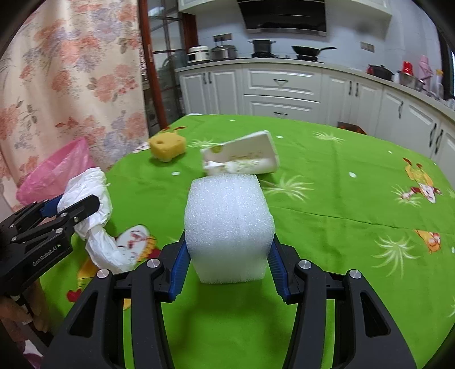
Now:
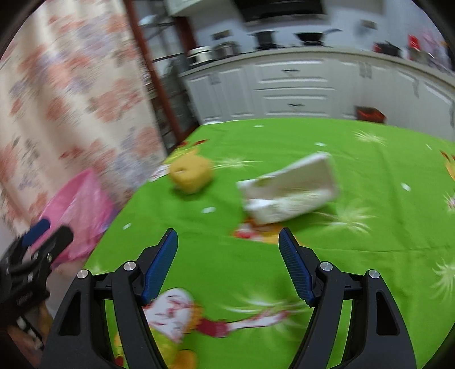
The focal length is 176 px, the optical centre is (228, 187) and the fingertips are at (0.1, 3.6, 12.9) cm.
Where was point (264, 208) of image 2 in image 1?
[214, 167]
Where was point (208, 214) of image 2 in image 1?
[175, 176]
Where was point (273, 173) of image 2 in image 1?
[225, 143]
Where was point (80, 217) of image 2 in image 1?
[69, 172]
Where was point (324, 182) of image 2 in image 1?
[266, 154]
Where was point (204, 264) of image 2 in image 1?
[163, 208]
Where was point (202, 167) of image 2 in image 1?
[177, 142]
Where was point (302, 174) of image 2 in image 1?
[248, 145]
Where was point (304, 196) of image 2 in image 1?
[247, 161]
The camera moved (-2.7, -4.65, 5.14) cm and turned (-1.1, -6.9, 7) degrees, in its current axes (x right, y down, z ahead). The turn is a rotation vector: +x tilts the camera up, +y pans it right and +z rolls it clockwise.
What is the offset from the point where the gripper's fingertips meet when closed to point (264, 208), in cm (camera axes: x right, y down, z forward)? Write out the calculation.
Same point in image 1: (214, 167)
Lens distortion: small
Without the rotation = (214, 167) rotated by (1.1, 6.9, -7) degrees = (233, 164)
Disparity in y = 164 - 208 = -44 px
Pixels from centre = 164 - 187 = -23 px
Depth = (focal length × move down - pixels from centre × move ahead) / disparity = (176 × (-4.65) - (-23) × 5.14) / (-44) = (-818.4 - (-118.22)) / (-44) = -700.18 / (-44) = 15.9 cm
Right of the camera = (x - centre x) × depth / focal length = (264 - 228) × 15.9 / 176 = 3.3 cm
Down from the camera = (y - centre y) × depth / focal length = (208 - 187) × 15.9 / 176 = 1.9 cm
Offset = (right, down, depth) - fingertips = (3.3, 1.9, 15.9) - (0.1, 3.6, 12.9) = (3.2, -1.7, 3.0) cm
Between the fingers? no
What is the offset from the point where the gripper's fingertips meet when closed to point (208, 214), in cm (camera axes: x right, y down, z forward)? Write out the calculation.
Same point in image 1: (175, 176)
Lens distortion: small
Without the rotation = (175, 176) rotated by (1.1, 6.9, -7) degrees = (196, 178)
Disparity in y = 178 - 214 = -36 px
Pixels from centre = 178 - 187 = -9 px
Depth = (focal length × move down - pixels from centre × move ahead) / disparity = (176 × (-4.65) - (-9) × 5.14) / (-36) = (-818.4 - (-46.26)) / (-36) = -772.14 / (-36) = 21.4 cm
Right of the camera = (x - centre x) × depth / focal length = (208 - 228) × 21.4 / 176 = -2.4 cm
Down from the camera = (y - centre y) × depth / focal length = (214 - 187) × 21.4 / 176 = 3.3 cm
Offset = (right, down, depth) - fingertips = (-2.4, 3.3, 21.4) - (0.1, 3.6, 12.9) = (-2.5, -0.3, 8.5) cm
Between the fingers? no
